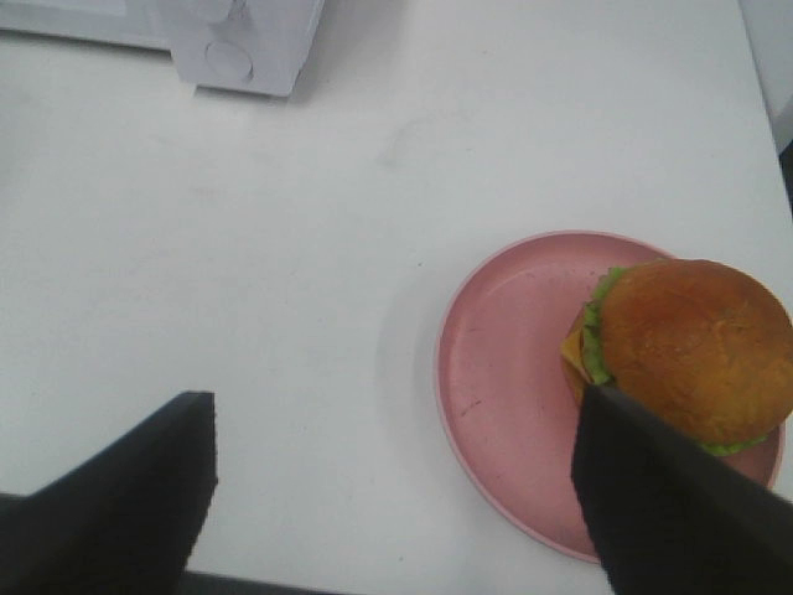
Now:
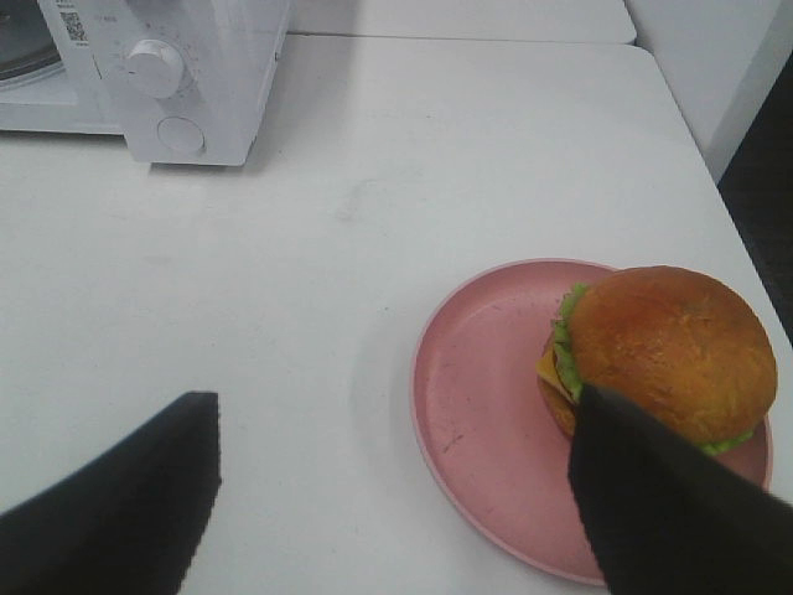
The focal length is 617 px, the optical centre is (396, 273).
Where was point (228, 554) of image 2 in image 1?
[250, 486]
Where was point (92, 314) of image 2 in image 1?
[134, 238]
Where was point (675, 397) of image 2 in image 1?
[696, 401]
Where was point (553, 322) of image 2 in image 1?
[584, 303]
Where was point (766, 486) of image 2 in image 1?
[770, 485]
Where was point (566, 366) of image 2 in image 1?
[592, 351]
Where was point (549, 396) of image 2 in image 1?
[570, 374]
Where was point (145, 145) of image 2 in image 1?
[192, 66]
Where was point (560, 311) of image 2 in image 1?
[593, 294]
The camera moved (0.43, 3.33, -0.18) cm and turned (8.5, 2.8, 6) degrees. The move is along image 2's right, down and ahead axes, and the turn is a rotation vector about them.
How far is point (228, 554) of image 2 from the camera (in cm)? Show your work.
In image 1: (250, 486)
Lens distortion: small
With the camera's turn undone = (250, 486) rotated by (-8.5, -2.8, -6) degrees = (237, 616)
Disparity in y = 616 - 554 = 62 px
Pixels from centre = 616 - 273 = 343 px
Depth = (focal length × move down - pixels from centre × move ahead) / disparity = (617 × 3.33 - 343 × (-0.18)) / 62 = (2054.61 - (-61.74)) / 62 = 2116.35 / 62 = 34.1 cm
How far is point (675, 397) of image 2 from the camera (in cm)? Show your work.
In image 1: (696, 401)
Lens distortion: small
With the camera's turn undone = (696, 401) rotated by (-8.5, -2.8, -6) degrees = (687, 464)
Disparity in y = 464 - 397 = 67 px
Pixels from centre = 464 - 273 = 191 px
Depth = (focal length × move down - pixels from centre × move ahead) / disparity = (617 × 3.33 - 191 × (-0.18)) / 67 = (2054.61 - (-34.38)) / 67 = 2088.99 / 67 = 31.2 cm
